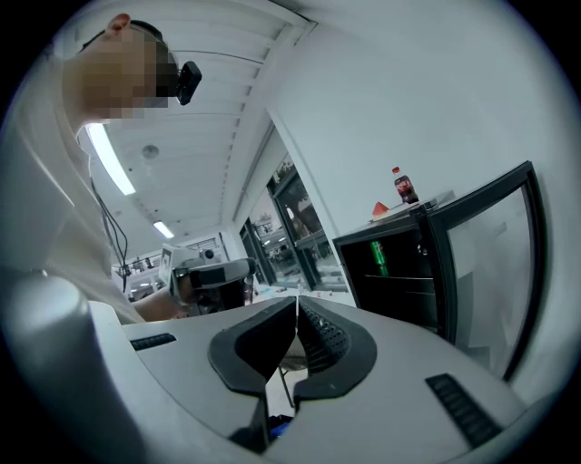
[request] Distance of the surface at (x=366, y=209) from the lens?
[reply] About 0.74 meters.
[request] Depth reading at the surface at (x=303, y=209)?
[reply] About 1.60 meters.
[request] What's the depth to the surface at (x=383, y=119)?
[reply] About 0.50 meters.
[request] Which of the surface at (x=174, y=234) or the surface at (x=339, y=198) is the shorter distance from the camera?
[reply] The surface at (x=339, y=198).
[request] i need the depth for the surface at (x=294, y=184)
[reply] About 1.59 meters.
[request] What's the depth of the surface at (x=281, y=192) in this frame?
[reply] About 1.81 meters.
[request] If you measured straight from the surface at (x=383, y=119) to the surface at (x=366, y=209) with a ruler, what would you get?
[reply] About 0.50 meters.
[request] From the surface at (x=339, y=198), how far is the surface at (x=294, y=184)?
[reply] About 0.86 meters.
